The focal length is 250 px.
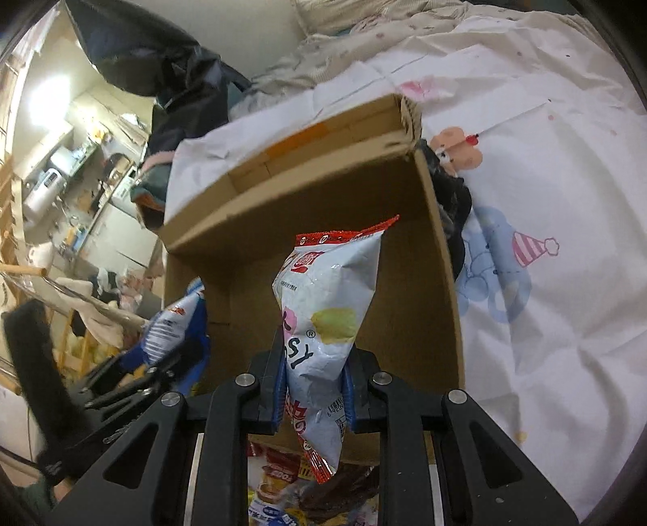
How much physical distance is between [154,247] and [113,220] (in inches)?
23.63

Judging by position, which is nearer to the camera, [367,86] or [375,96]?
[375,96]

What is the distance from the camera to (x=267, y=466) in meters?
0.19

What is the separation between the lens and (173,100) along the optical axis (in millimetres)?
596

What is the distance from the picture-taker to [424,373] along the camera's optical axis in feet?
0.60

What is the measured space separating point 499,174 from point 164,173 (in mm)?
669

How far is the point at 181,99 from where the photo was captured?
0.59 metres

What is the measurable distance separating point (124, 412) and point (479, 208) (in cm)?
34.2

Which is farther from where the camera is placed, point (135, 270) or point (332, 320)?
point (135, 270)

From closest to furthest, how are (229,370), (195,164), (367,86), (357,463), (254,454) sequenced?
(357,463), (254,454), (229,370), (367,86), (195,164)

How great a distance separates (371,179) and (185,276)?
0.24 meters

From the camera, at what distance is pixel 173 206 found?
0.50m

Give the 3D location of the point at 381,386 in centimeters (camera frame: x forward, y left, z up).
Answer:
(7.3, -2.2, -3.8)

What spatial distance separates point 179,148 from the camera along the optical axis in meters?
0.53

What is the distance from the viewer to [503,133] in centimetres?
21.3

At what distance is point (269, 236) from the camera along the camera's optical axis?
0.807 feet

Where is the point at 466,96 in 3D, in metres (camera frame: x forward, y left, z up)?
(0.271, -0.248, 0.279)

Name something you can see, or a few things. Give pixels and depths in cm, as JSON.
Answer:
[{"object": "white-and-red snack bag", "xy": [327, 323], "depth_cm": 8.9}]
